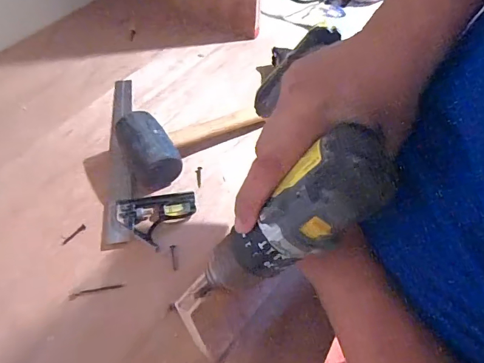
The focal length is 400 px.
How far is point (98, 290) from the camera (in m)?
0.42
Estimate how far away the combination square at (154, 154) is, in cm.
55.1
